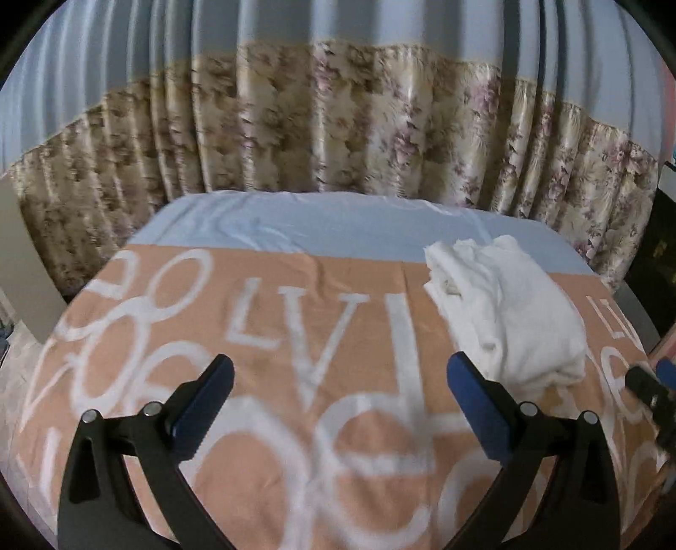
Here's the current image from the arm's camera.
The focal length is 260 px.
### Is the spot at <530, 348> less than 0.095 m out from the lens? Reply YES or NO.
NO.

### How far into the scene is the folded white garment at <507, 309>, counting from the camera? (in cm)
23.0 cm.

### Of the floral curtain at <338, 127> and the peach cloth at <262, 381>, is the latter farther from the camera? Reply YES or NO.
NO.

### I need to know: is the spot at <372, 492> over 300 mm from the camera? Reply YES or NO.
NO.

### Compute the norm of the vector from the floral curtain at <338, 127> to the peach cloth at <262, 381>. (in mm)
661 mm.

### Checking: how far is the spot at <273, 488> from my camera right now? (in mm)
147 mm.

